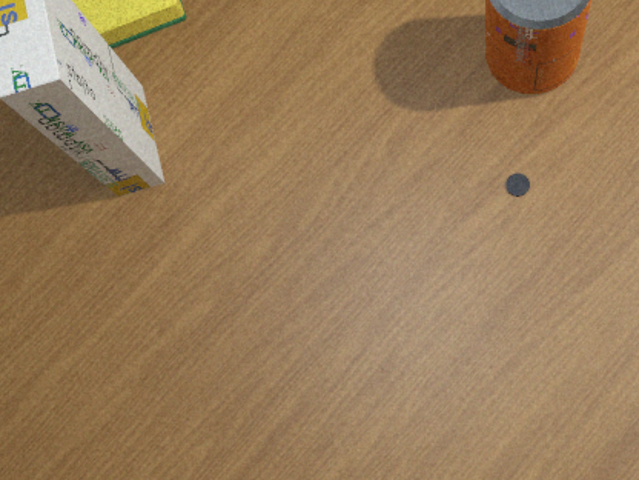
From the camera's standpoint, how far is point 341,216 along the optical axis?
0.704 metres

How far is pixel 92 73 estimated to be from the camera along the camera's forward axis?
0.634 meters

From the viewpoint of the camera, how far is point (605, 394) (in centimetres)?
63.1

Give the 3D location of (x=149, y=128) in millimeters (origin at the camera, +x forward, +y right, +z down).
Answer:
(743, -135, -89)

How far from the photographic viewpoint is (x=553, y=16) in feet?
1.968

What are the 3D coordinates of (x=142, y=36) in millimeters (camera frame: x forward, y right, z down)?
(774, -146, -169)

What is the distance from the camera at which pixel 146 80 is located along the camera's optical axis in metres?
0.765

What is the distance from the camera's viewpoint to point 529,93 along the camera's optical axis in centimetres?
69.8

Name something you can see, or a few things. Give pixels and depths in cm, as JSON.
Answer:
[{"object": "box", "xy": [66, 77], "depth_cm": 57.5}, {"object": "can", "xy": [536, 11], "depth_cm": 60.3}]

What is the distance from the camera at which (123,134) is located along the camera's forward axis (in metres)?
0.661

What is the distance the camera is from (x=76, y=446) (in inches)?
27.15
